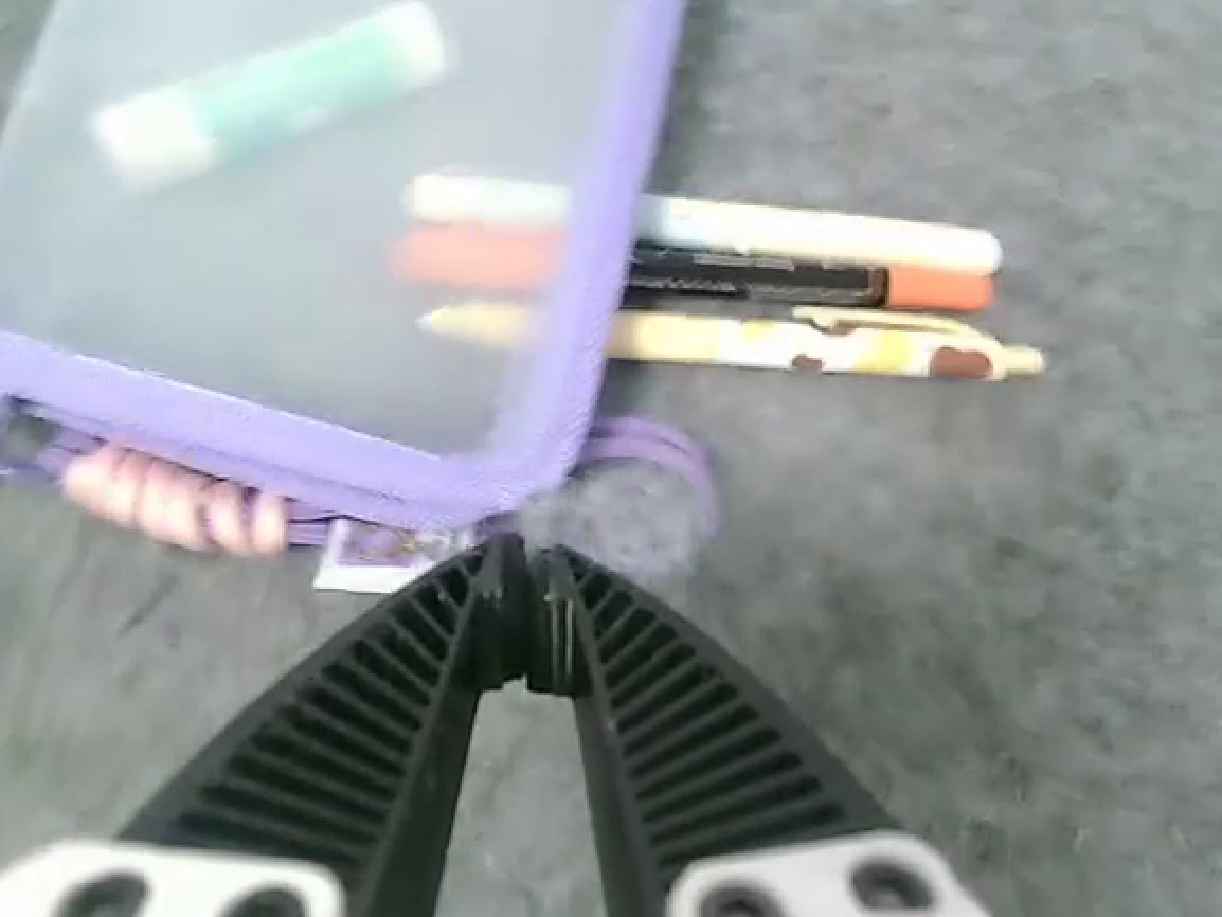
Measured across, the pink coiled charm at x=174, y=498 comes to 1.6 cm.
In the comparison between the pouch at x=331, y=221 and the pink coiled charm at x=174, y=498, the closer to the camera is the pink coiled charm.
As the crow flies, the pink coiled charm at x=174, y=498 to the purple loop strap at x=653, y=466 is 10.2 cm.
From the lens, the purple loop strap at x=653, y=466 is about 21.8 cm away.
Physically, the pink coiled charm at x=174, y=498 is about 4.9 cm in length.
